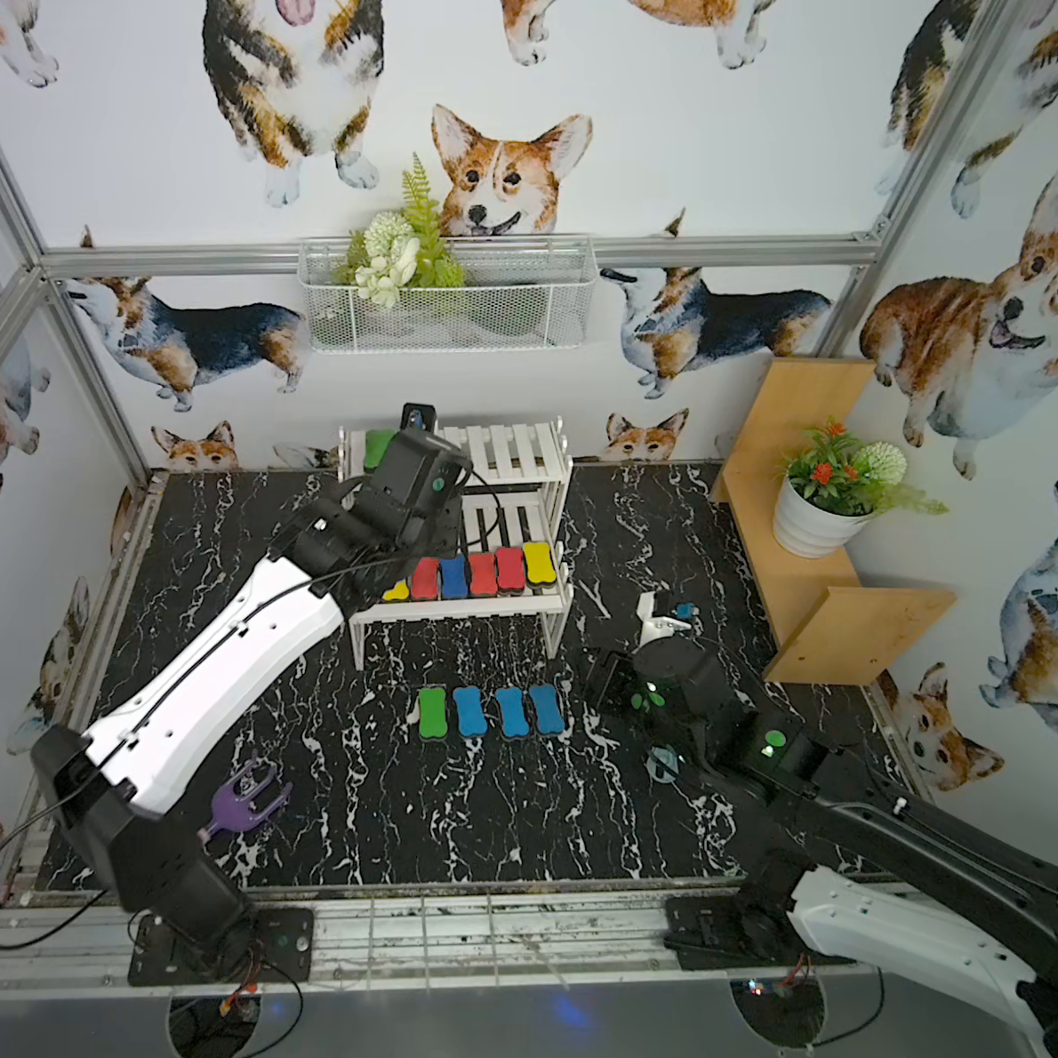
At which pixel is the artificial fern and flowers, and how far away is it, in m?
(391, 255), 0.807 m
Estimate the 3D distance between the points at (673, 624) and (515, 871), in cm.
36.5
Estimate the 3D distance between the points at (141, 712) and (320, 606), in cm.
13.3
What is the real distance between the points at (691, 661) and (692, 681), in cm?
2.2
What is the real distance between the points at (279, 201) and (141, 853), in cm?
81.2
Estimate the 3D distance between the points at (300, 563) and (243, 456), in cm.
83.2
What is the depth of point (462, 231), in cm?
94.6
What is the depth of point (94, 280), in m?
0.978
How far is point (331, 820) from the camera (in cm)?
84.6
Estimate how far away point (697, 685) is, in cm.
56.5
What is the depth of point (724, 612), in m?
1.043
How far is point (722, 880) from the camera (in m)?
0.805
